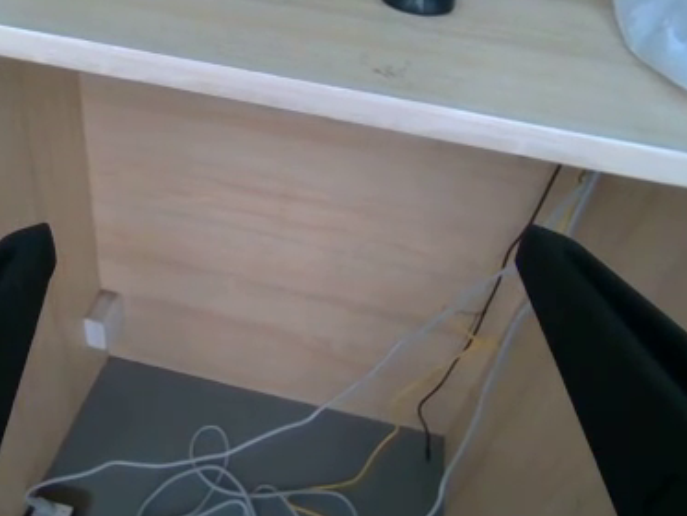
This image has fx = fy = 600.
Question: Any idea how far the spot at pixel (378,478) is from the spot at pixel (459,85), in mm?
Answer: 930 mm

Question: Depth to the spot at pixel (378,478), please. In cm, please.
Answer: 112.3 cm

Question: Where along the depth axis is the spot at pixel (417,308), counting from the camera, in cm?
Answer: 102.1 cm

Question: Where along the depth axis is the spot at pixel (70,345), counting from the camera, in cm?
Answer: 98.8 cm

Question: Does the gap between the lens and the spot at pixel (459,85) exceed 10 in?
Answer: yes

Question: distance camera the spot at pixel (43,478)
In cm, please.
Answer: 100.0 cm

